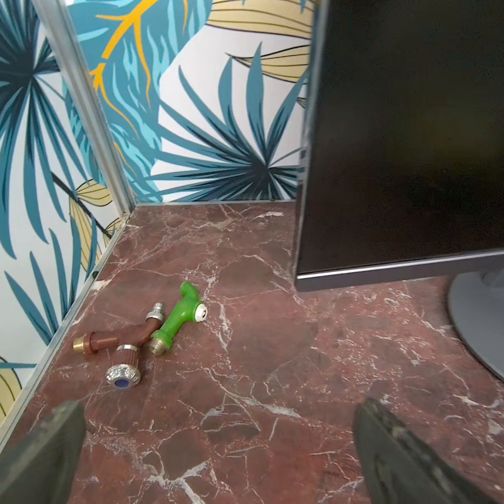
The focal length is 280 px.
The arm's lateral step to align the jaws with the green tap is 3.8 cm left.
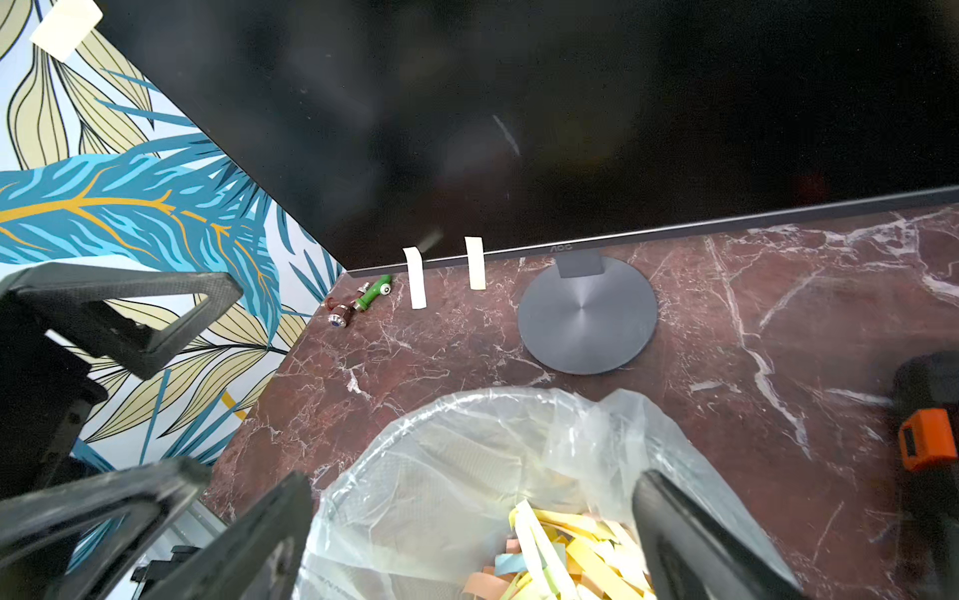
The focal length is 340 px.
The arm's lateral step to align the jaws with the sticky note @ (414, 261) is 7.5 cm left.
